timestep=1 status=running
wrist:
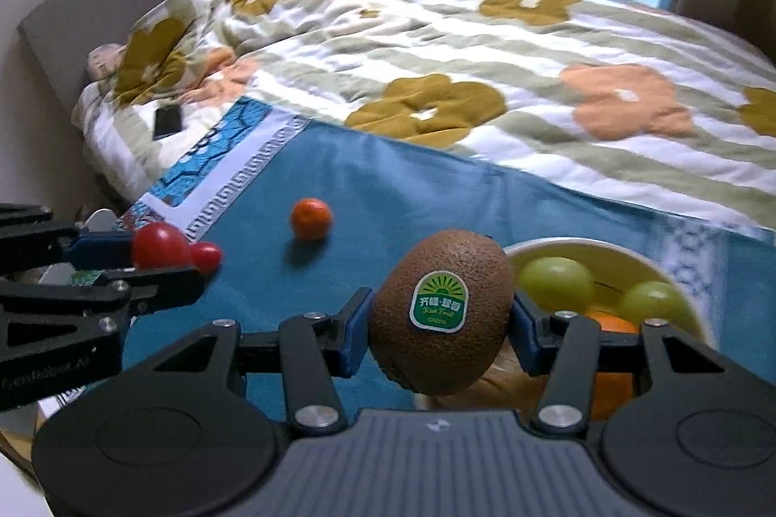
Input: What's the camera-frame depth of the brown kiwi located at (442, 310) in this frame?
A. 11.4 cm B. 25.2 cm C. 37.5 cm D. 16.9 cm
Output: A
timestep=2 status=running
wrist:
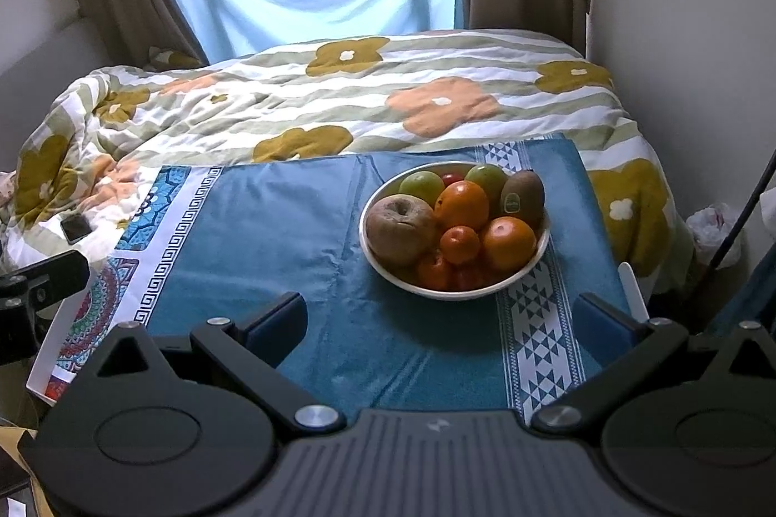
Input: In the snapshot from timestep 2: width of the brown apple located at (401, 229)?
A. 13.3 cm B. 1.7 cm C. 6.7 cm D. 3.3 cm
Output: C
